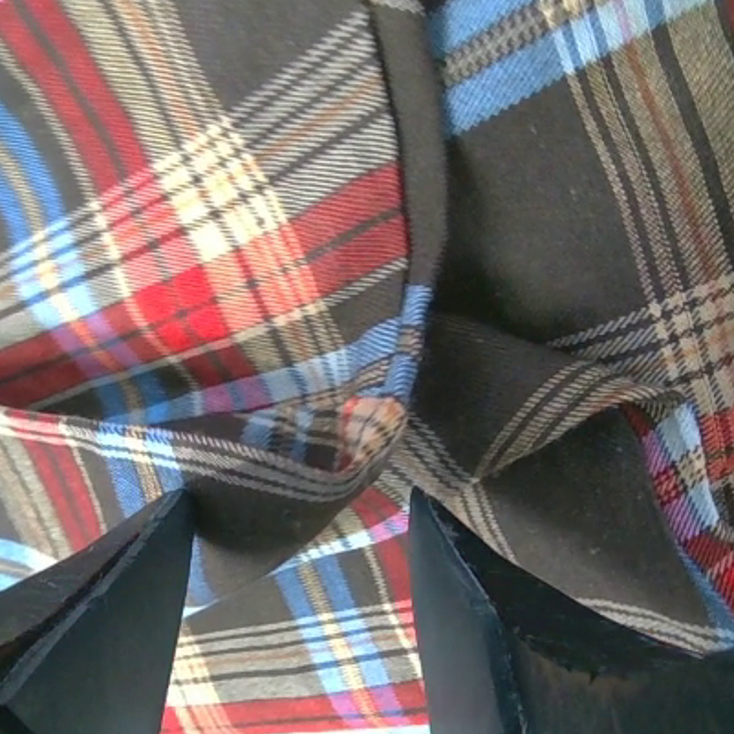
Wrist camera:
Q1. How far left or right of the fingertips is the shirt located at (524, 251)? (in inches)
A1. right by 1.6

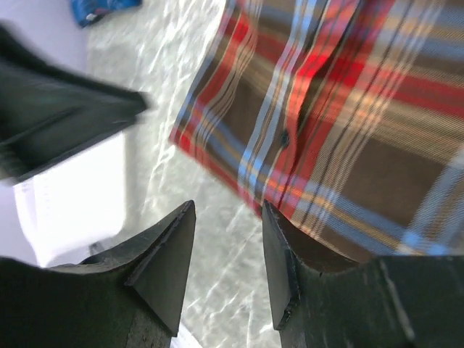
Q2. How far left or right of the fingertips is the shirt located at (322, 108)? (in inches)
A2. right by 2.3

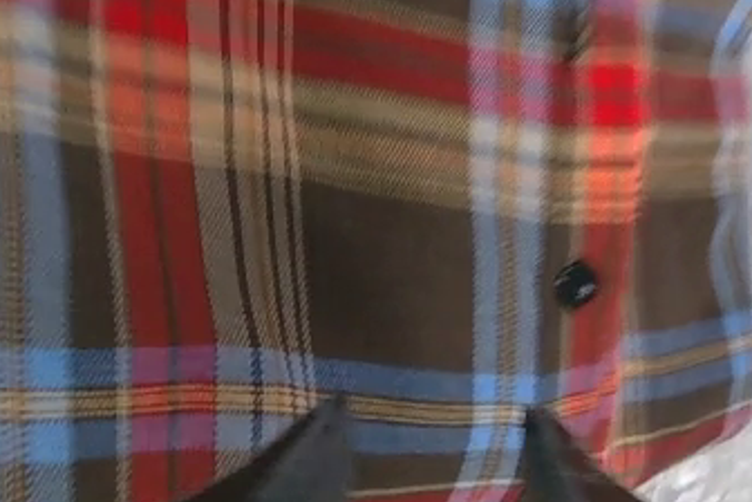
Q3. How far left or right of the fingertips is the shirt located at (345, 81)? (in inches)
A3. left by 0.9

